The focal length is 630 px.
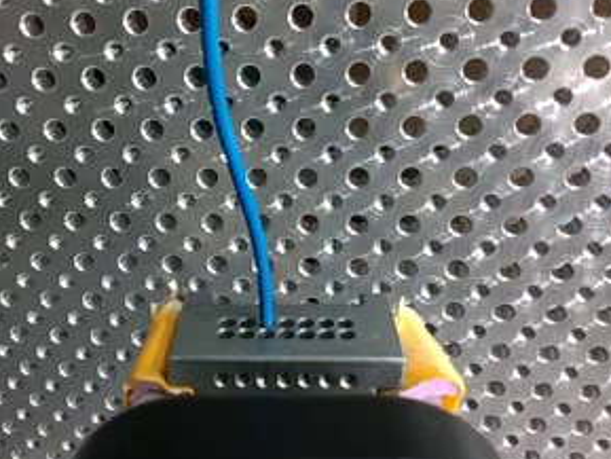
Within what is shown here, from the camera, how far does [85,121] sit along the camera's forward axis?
0.815 feet

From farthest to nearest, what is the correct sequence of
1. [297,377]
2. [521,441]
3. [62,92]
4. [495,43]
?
1. [521,441]
2. [62,92]
3. [495,43]
4. [297,377]

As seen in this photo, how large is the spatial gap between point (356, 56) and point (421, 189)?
0.188 feet

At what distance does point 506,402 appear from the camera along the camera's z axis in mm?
291

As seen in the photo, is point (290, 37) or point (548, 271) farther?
point (548, 271)

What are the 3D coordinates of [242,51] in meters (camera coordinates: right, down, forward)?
(-0.023, -0.064, 0.231)

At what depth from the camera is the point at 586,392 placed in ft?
0.946

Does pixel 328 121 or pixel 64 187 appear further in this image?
pixel 64 187

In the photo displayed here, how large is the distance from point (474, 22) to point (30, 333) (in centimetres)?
23.6

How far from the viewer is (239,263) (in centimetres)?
27.1

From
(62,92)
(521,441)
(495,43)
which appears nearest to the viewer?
(495,43)

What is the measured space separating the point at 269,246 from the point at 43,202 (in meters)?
0.098

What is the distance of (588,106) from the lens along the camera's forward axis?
230 millimetres

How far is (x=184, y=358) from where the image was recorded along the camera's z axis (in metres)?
0.108

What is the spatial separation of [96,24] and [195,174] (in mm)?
66

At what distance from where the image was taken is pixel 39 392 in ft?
1.033

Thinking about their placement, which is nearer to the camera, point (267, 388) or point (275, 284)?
point (267, 388)

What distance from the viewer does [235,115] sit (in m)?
0.242

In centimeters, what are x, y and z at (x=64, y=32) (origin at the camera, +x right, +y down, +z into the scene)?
(-8.9, -7.3, 23.4)

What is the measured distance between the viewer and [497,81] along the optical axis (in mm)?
229

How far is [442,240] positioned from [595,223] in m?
0.056

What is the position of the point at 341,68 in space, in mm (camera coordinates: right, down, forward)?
(13, -58, 231)
